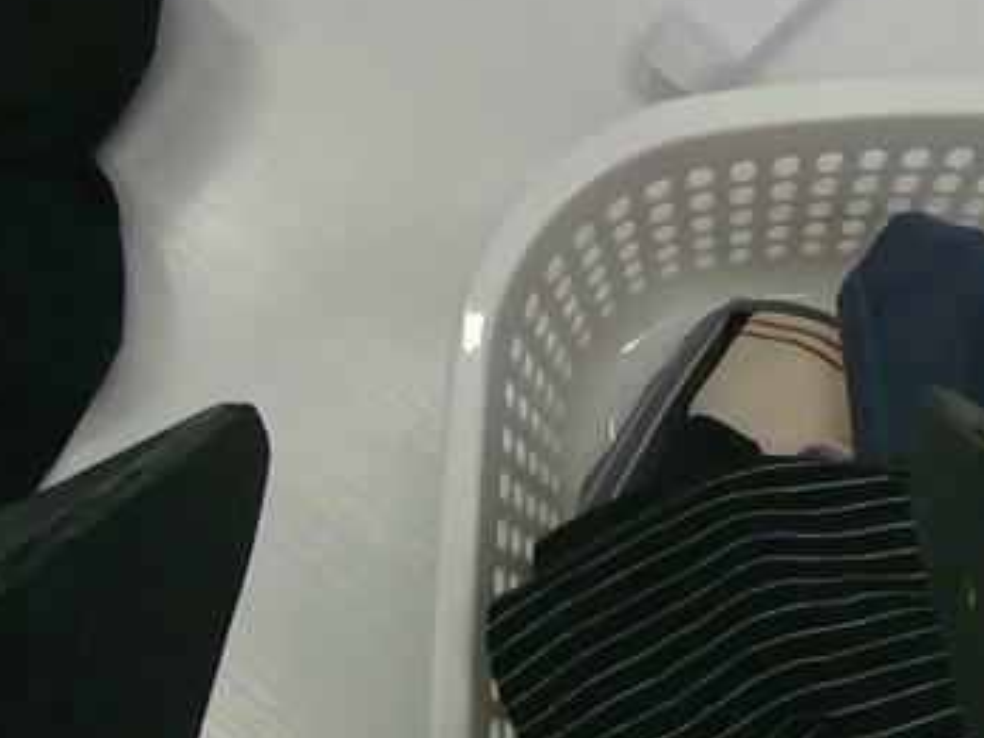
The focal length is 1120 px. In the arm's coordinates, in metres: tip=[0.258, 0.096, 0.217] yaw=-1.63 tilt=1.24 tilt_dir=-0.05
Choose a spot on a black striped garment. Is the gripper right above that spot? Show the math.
Black striped garment: at (725, 668)
Where the gripper would land: (606, 520)
Offset right in the image ≈ 0.023 m
Offset up in the image ≈ -0.029 m
Image right, in the arm's axes = (cos(yaw), sin(yaw)) = (cos(-1.63), sin(-1.63)) = (-0.059, -0.998)
Image up, in the arm's axes = (-sin(yaw), cos(yaw)) = (0.998, -0.059)
Move = offset right × image right + offset up × image up = 0.023 × (-0.059, -0.998) + (-0.029) × (0.998, -0.059) = (-0.030, -0.021) m
Goal = tip + move = (0.258, 0.096) + (-0.030, -0.021) = (0.228, 0.075) m
Distance to move = √((-0.030)² + (-0.021)²) = 0.037 m
Lined up (within 0.02 m)? 0.037 ≥ 0.02, so no
